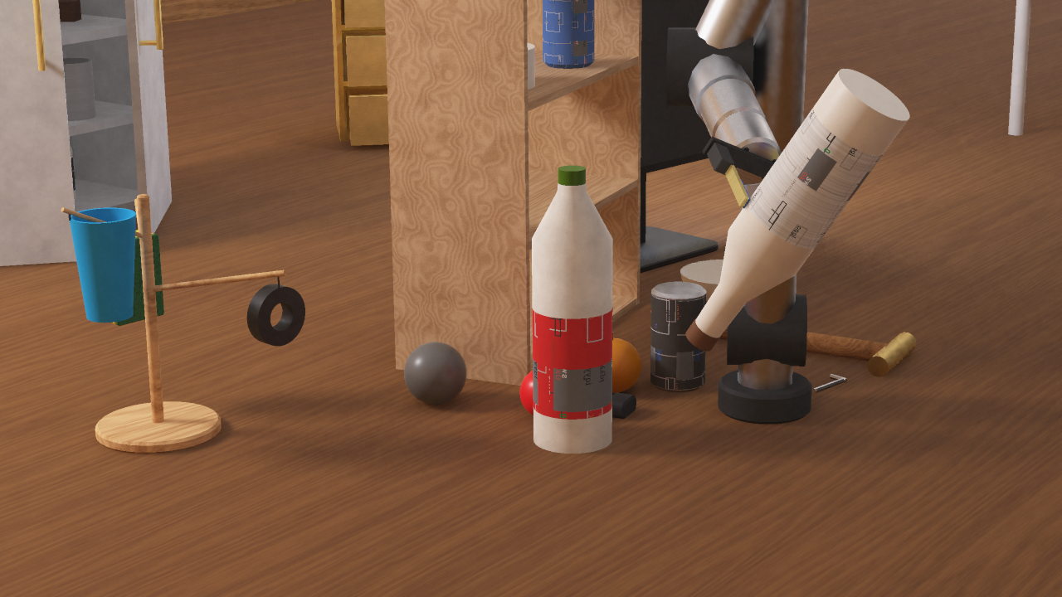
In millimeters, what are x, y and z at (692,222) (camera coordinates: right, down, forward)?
(262, -123, 3097)

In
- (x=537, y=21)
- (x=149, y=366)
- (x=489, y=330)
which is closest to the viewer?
(x=149, y=366)

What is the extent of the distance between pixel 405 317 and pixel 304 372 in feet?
0.47

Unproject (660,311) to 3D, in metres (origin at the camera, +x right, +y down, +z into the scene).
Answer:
(0.154, 0.015, 2.271)

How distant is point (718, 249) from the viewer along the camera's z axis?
293.5cm

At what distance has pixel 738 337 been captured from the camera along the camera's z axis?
216.9 centimetres

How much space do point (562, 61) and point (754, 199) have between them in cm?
73.9

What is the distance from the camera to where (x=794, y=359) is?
2.18 meters

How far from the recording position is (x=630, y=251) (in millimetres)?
2635

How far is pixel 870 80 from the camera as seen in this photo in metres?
1.74

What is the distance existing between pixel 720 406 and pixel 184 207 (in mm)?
1322

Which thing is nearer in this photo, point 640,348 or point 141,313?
point 141,313

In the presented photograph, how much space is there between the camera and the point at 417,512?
1.94m

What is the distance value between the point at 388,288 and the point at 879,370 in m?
0.75

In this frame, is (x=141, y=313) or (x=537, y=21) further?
(x=537, y=21)

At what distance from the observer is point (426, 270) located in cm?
233.5

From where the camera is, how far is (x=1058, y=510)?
1935mm

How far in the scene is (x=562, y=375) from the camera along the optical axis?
207.7cm

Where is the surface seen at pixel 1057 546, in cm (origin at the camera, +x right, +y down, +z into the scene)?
(51.0, 24.0, 185.0)

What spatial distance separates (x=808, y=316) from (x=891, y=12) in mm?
3020

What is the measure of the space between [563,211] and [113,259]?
0.48m

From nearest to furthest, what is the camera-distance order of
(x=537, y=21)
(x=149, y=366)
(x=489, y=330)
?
(x=149, y=366) < (x=489, y=330) < (x=537, y=21)

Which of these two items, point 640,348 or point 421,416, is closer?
point 421,416
